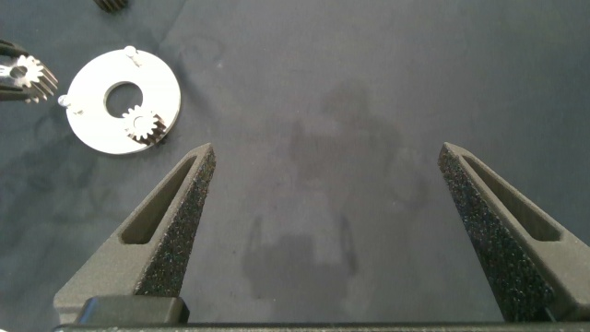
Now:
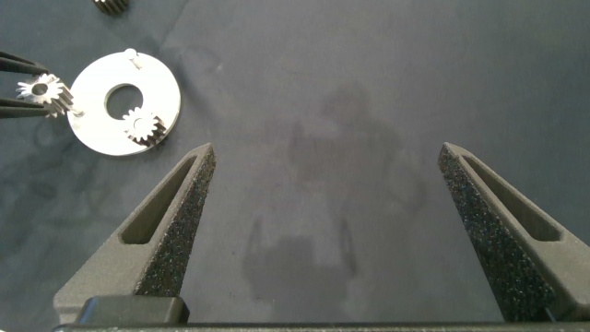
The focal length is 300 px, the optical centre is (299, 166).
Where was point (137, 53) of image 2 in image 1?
[137, 50]
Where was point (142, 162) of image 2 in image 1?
[142, 161]
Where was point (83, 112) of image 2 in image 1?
[82, 111]
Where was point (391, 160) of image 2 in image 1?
[392, 159]
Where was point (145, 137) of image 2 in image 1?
[145, 136]
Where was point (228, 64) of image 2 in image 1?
[228, 61]
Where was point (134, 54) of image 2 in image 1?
[133, 52]
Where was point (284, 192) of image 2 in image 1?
[285, 191]
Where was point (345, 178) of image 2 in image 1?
[346, 177]
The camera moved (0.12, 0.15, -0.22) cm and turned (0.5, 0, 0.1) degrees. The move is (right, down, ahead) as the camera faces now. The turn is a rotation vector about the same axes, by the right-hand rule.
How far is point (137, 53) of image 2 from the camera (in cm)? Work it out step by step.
Same point in image 1: (137, 50)
Lens distortion: small
Without the rotation = (137, 50) rotated by (-0.5, 0, -0.1) degrees = (137, 53)
Disparity in x = 137 - 137 = 0 px, too small to triangulate
Depth by eye: about 38.8 cm
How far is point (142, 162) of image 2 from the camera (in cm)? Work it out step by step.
Same point in image 1: (142, 161)
Lens distortion: small
Without the rotation = (142, 161) rotated by (-0.5, 0, -0.1) degrees = (142, 164)
Disparity in y = 164 - 162 = 2 px, too small to triangulate
Depth by eye: about 36.9 cm
